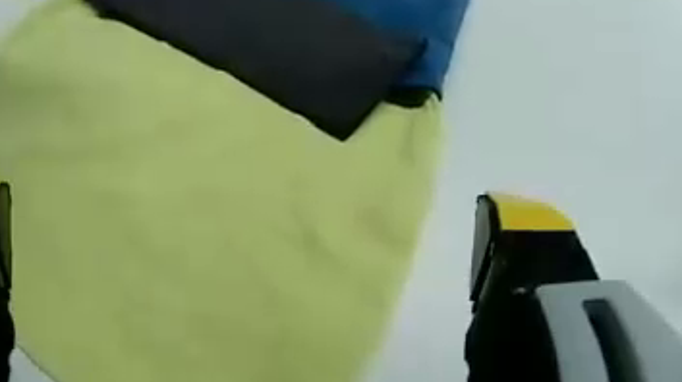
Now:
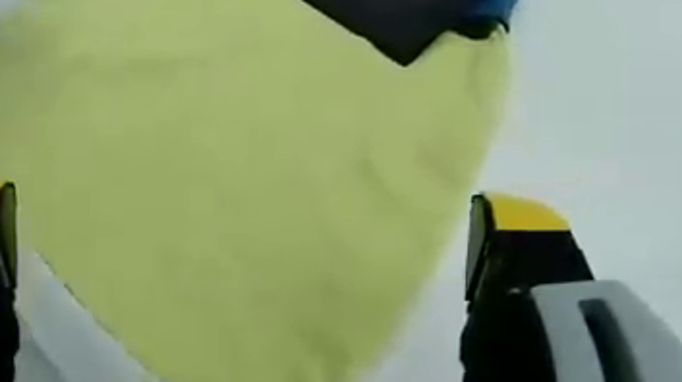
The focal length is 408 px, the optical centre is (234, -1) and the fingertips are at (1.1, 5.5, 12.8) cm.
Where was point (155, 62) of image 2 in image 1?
[99, 145]
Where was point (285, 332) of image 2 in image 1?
out of view
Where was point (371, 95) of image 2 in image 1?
[311, 170]
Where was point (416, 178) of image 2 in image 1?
[360, 246]
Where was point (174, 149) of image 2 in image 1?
[124, 228]
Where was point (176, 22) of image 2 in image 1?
[117, 104]
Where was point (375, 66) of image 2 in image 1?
[313, 142]
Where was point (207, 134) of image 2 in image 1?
[155, 213]
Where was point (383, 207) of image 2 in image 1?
[331, 275]
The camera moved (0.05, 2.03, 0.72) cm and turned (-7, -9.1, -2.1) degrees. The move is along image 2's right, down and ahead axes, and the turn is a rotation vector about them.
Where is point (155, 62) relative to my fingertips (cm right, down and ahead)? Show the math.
Match in image 1: (99, 145)
Lens distortion: too large to triangulate
Depth ≈ 24.8 cm
Right of the camera = (x - centre x) * depth / focal length = (155 - 234) * 24.8 / 408 = -4.8 cm
Down from the camera = (y - centre y) * depth / focal length = (62 - (-1)) * 24.8 / 408 = 3.8 cm
Offset = (right, down, depth) - fingertips = (-4.8, 3.8, 24.8) - (1.1, 5.5, 12.8) = (-5.9, -1.7, 12.0) cm
Between the fingers? no
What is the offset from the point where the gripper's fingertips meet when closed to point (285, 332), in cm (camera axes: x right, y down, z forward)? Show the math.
Match in image 1: out of view, so can't triangulate
Depth ≈ 12.4 cm
Right of the camera ≈ 2.1 cm
Down from the camera ≈ 13.5 cm
Offset = (right, down, depth) - fingertips = (2.1, 13.5, 12.4) - (1.1, 5.5, 12.8) = (1.0, 8.0, -0.4) cm
Between the fingers? no
